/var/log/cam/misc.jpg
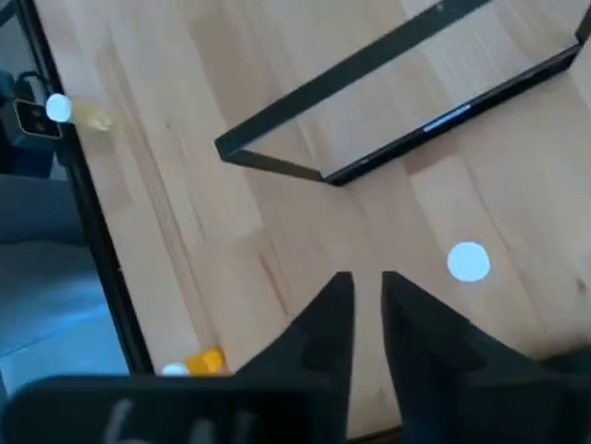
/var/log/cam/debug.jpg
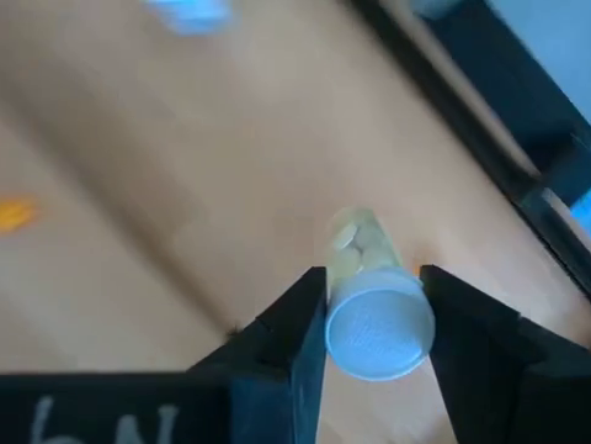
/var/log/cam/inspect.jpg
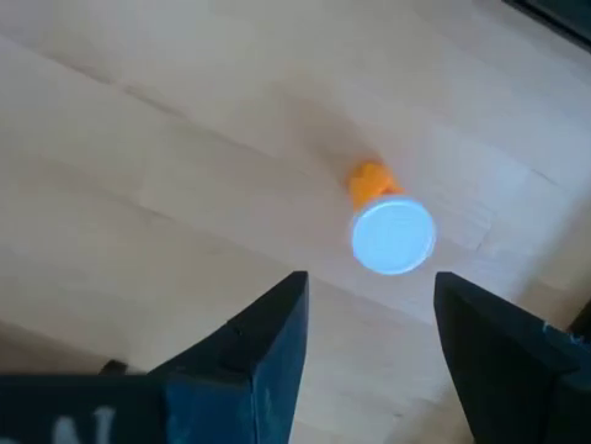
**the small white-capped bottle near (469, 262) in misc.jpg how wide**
3.2 cm or so.

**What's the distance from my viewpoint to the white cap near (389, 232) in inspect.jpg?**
The camera is 13.1 cm from the white cap near (389, 232) in inspect.jpg.

